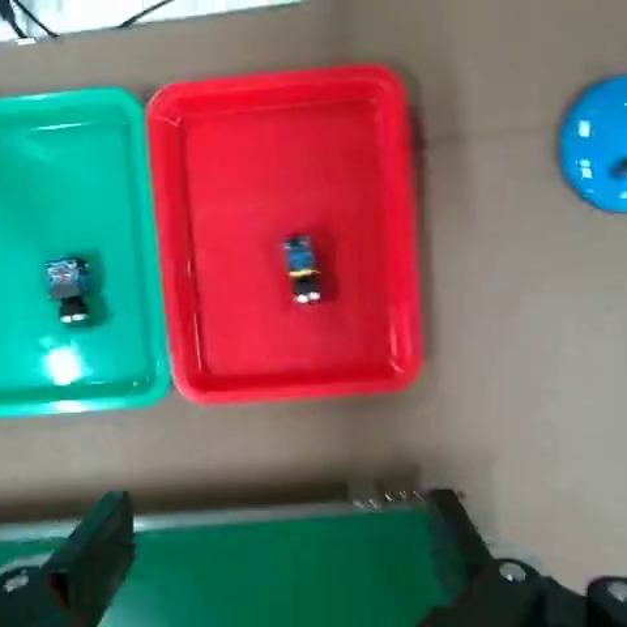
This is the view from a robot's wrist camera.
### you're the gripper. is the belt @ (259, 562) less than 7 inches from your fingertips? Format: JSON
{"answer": false}

